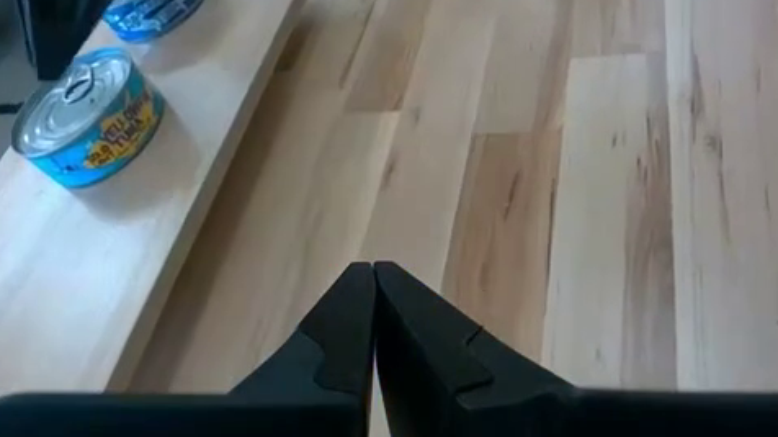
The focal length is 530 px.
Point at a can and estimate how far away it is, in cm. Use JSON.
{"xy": [87, 123], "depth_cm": 28.7}
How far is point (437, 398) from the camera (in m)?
0.065
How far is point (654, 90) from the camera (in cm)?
24.7
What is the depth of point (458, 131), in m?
0.281
